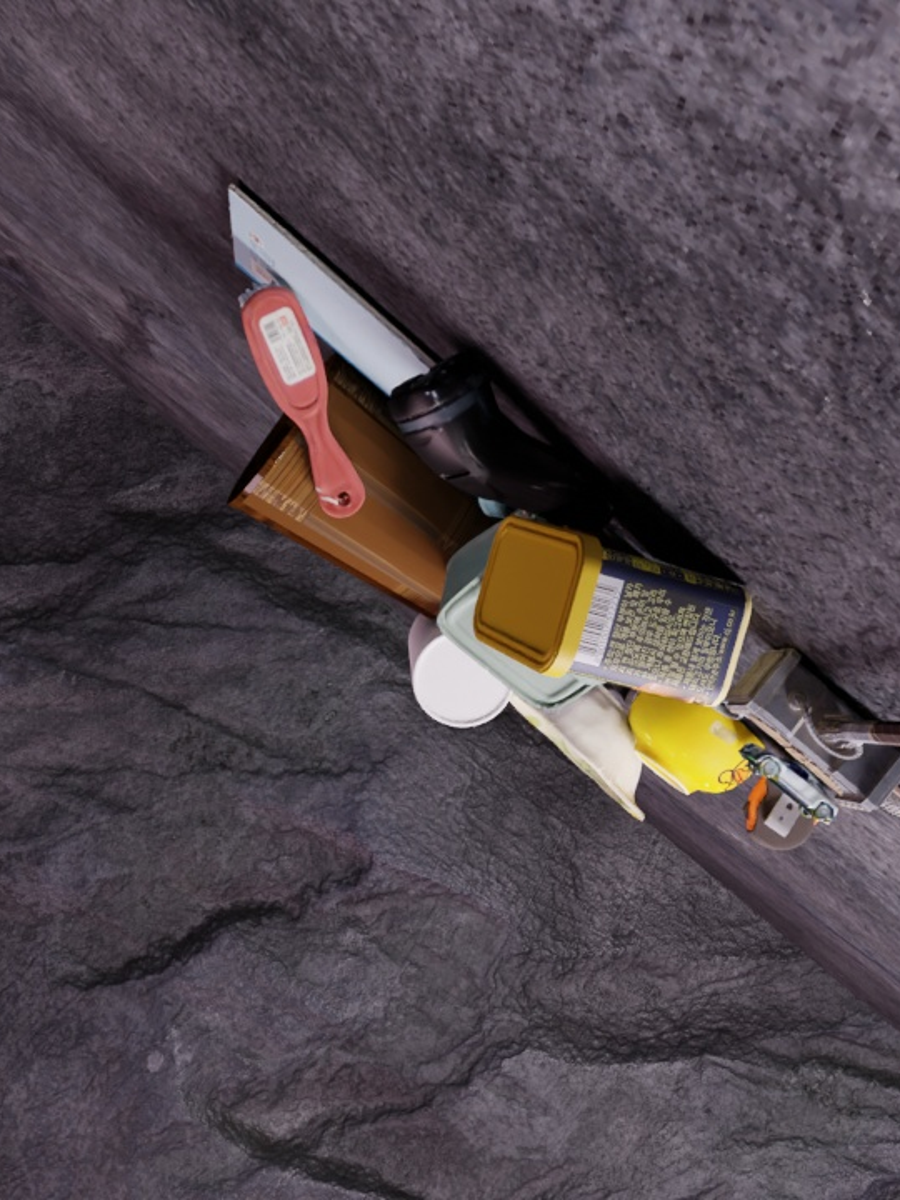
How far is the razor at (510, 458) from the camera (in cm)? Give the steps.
Opposite edges: (436, 364), (595, 534)
Actual span across the view ≈ 12.6 cm
Span in pixels = √((595 − 436)² + (534 − 364)²) = 233 px
Focal length ≈ 1530 px
Distance from the camera = focal length × actual span / span in pixels = 1530 × 12.6 / 233 = 82.7 cm
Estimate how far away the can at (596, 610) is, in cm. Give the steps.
Opposite edges: (480, 583), (740, 652)
Actual span across the view ≈ 14.9 cm
Span in pixels = √((740 − 480)² + (652 − 583)²) = 269 px
Distance from the camera = focal length × actual span / span in pixels = 1530 × 14.9 / 269 = 84.7 cm
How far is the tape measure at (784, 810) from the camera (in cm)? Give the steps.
Opposite edges: (749, 791), (809, 836)
Actual span across the view ≈ 6.1 cm
Span in pixels = √((809 − 749)² + (836 − 791)²) = 75 px
Distance from the camera = focal length × actual span / span in pixels = 1530 × 6.1 / 75 = 124.4 cm
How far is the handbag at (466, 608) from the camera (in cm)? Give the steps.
Opposite edges: (469, 540), (555, 705)
Actual span across the view ≈ 12.7 cm
Span in pixels = √((555 − 469)² + (705 − 540)²) = 186 px
Distance from the camera = focal length × actual span / span in pixels = 1530 × 12.7 / 186 = 104.5 cm
